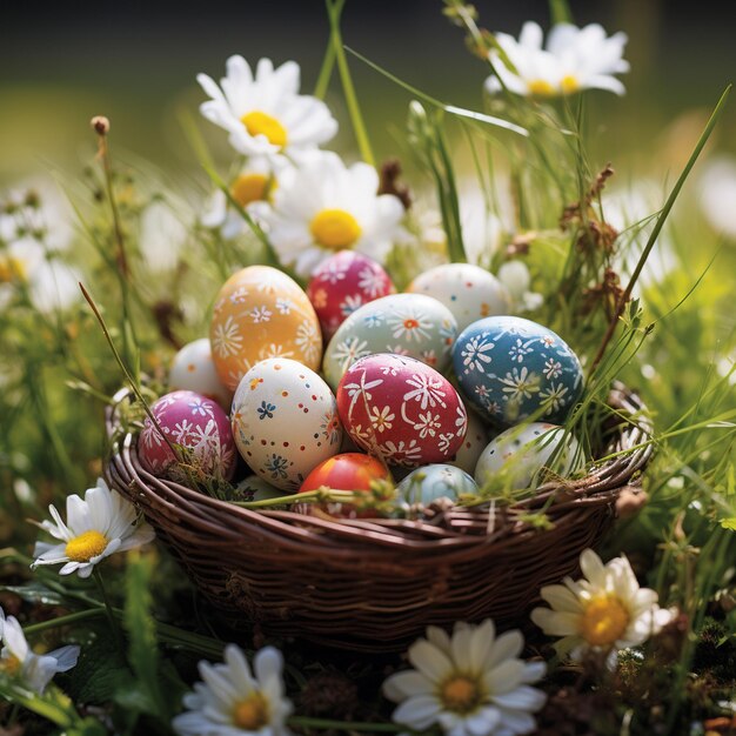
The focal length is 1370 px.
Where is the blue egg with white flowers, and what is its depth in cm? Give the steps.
Pixel: (516, 370)
Edges: (454, 345), (579, 397)
Apparent size = sqrt((579 - 454)^2 + (397 - 345)^2) = 135 px
True size: about 5.5 cm
Depth = focal length * true size / apparent size = 1370 * 5.5 / 135 = 55.8 cm
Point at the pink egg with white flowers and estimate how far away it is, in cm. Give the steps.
Pixel: (401, 410)
Edges: (341, 379), (461, 442)
Apparent size = sqrt((461 - 341)^2 + (442 - 379)^2) = 136 px
True size: about 5.4 cm
Depth = focal length * true size / apparent size = 1370 * 5.4 / 136 = 54.4 cm
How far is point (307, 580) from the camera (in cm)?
50.7
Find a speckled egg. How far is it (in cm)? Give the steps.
Pixel: (285, 421)
Edges: (274, 358), (295, 490)
Apparent size = sqrt((295 - 274)^2 + (490 - 358)^2) = 134 px
True size: about 5.4 cm
Depth = focal length * true size / apparent size = 1370 * 5.4 / 134 = 55.2 cm
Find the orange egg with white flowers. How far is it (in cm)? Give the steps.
Pixel: (262, 323)
Edges: (212, 346), (310, 302)
Apparent size = sqrt((310 - 212)^2 + (346 - 302)^2) = 107 px
True size: about 4.6 cm
Depth = focal length * true size / apparent size = 1370 * 4.6 / 107 = 58.9 cm
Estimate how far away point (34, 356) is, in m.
0.695
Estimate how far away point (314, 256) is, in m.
0.647
